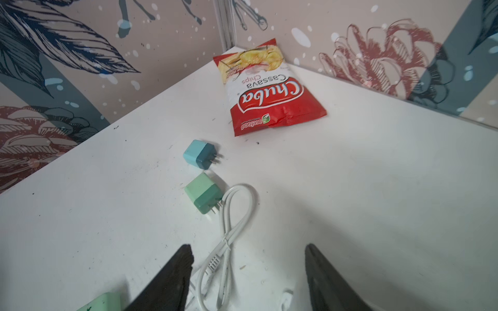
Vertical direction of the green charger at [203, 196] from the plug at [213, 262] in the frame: up
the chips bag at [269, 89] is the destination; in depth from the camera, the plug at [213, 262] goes farther
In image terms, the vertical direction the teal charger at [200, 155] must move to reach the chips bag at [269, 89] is up.
